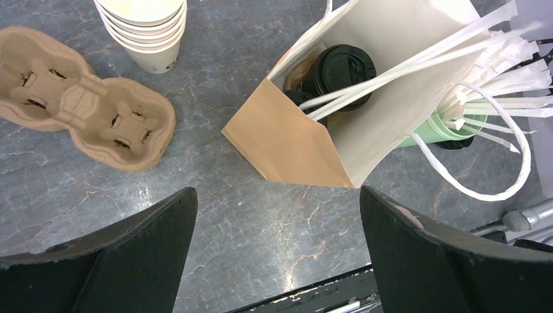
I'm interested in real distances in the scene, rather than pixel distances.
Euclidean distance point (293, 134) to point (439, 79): 15.6 centimeters
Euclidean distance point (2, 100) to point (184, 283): 32.1 centimeters
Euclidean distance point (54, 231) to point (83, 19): 29.9 centimeters
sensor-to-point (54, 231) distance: 37.4 centimeters
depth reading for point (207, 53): 45.3 centimeters
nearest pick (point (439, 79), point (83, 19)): Point (439, 79)
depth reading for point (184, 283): 41.9 centimeters
